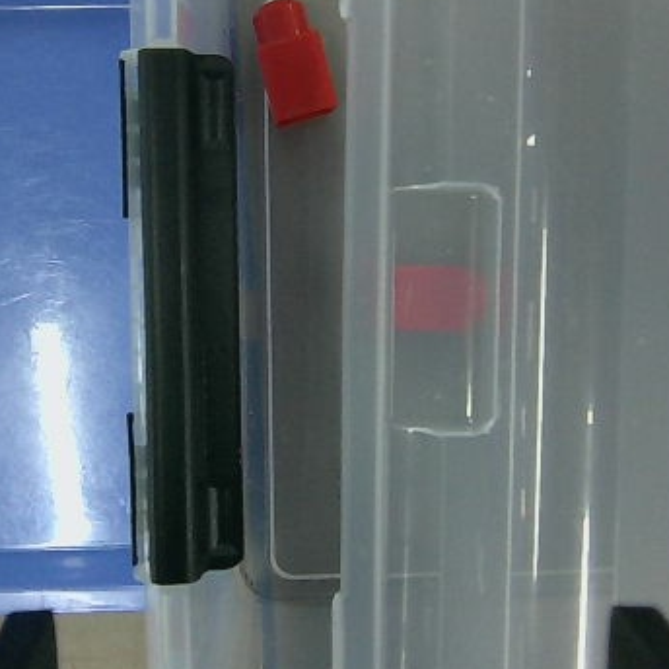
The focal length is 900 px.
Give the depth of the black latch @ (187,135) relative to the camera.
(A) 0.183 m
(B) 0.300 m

(B) 0.300 m

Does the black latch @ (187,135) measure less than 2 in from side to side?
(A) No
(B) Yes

(B) Yes

